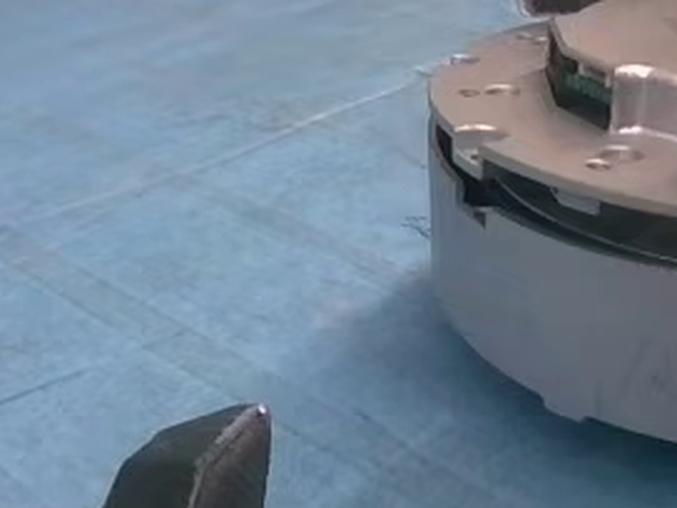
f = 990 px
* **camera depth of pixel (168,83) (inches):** 11
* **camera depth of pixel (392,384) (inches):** 6
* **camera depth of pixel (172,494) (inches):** 3
